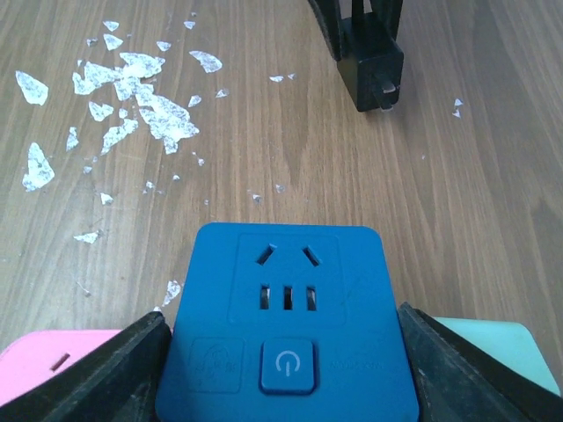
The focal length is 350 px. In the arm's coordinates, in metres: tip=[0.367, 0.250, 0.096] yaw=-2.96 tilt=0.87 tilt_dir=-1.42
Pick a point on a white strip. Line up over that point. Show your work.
White strip: at (33, 90)
Spot straight below the gripper: (284, 330)
Offset right in the picture ~ -0.167 m
Offset up in the picture ~ 0.162 m
Picture right, in the arm's axes = (cos(yaw), sin(yaw)) = (cos(-2.96), sin(-2.96)) = (-0.984, -0.181)
Picture up, in the arm's axes = (-sin(yaw), cos(yaw)) = (0.181, -0.984)
Move = offset right * picture right + offset up * picture up = -0.167 * (-0.984, -0.181) + 0.162 * (0.181, -0.984) = (0.194, -0.129) m
Goal = tip + move = (0.367, 0.250) + (0.194, -0.129) = (0.561, 0.121) m
Distance to move = sqrt(0.194**2 + (-0.129)**2) = 0.233 m
Lined up already (within 0.02 m)? 0.233 >= 0.02, so no
